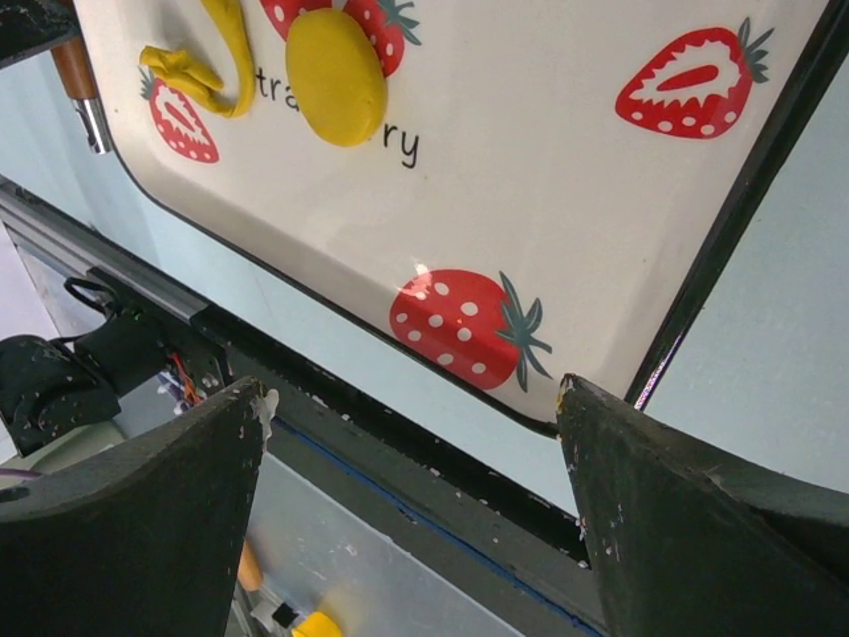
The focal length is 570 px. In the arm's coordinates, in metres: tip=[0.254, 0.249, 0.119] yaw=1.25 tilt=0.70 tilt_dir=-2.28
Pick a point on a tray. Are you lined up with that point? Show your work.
Tray: at (496, 232)
Spot straight below the gripper: (579, 239)
Offset right in the picture: about -0.035 m
Offset up in the picture: about -0.009 m
Picture right, in the arm's axes = (cos(yaw), sin(yaw)) = (cos(1.25), sin(1.25)) = (0.315, 0.949)
Picture up, in the arm's axes = (-sin(yaw), cos(yaw)) = (-0.949, 0.315)
Move = offset right * picture right + offset up * picture up = -0.035 * (0.315, 0.949) + (-0.009) * (-0.949, 0.315) = (-0.002, -0.036) m
Target = tip + move = (0.254, 0.249) + (-0.002, -0.036) = (0.252, 0.213) m
Length of the move = sqrt((-0.002)^2 + (-0.036)^2) = 0.036 m
Lined up (within 0.02 m)? 0.036 >= 0.02, so no
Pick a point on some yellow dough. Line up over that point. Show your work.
Yellow dough: at (336, 78)
Spot straight below the gripper: (579, 239)
Offset right in the picture: about -0.107 m
Offset up in the picture: about 0.044 m
Picture right, in the arm's axes = (cos(yaw), sin(yaw)) = (cos(1.25), sin(1.25)) = (0.315, 0.949)
Picture up, in the arm's axes = (-sin(yaw), cos(yaw)) = (-0.949, 0.315)
Move = offset right * picture right + offset up * picture up = -0.107 * (0.315, 0.949) + 0.044 * (-0.949, 0.315) = (-0.075, -0.088) m
Target = tip + move = (0.254, 0.249) + (-0.075, -0.088) = (0.179, 0.161) m
Length of the move = sqrt((-0.075)^2 + (-0.088)^2) = 0.116 m
Lined up before moving (within 0.02 m)? 0.116 >= 0.02, so no
